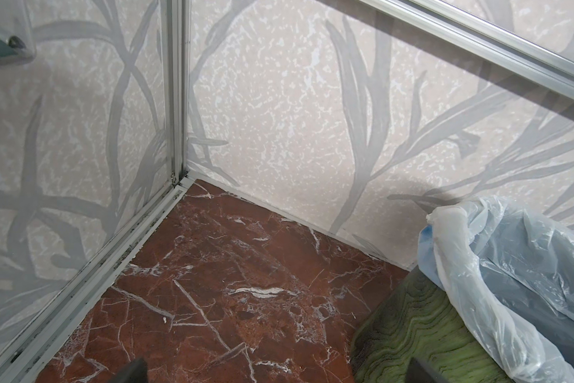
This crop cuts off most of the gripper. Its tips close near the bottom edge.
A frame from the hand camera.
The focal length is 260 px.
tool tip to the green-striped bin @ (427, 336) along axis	5 in
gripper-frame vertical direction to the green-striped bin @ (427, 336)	Down
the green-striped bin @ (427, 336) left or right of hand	Right
